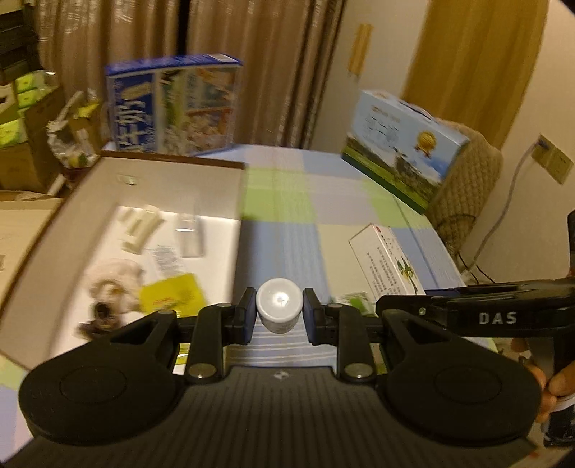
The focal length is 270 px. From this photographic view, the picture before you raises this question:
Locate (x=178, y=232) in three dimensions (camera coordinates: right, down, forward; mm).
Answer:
(-168, 7, 415)

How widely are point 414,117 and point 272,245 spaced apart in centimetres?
41.8

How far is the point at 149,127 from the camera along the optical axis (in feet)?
1.544

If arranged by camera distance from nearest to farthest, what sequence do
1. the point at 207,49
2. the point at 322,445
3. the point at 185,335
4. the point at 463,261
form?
the point at 322,445 < the point at 185,335 < the point at 463,261 < the point at 207,49

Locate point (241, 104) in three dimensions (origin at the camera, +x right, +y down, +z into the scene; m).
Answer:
(-0.230, -0.705, 1.411)

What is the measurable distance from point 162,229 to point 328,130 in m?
1.092

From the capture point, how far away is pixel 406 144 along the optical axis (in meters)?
0.549

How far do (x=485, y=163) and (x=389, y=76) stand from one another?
1.462ft

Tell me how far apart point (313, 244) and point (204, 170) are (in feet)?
0.717

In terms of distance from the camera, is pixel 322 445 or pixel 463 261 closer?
pixel 322 445

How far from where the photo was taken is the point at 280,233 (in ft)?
1.522

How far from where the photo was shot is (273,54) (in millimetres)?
1244

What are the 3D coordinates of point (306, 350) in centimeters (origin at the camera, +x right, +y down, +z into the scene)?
(3.2, 15.7, 32.0)

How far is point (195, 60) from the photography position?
17.57 inches

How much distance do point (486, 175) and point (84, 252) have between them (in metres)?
1.132

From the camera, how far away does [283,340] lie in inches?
12.80

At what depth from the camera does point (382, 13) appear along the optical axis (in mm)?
661

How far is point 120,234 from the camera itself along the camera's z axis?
1.271 ft

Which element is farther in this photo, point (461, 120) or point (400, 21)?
point (461, 120)

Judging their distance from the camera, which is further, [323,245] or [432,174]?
[432,174]

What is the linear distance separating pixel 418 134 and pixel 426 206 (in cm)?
16.8

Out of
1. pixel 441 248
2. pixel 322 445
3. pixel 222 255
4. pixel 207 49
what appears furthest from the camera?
pixel 207 49

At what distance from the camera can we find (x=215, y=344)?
0.073 m
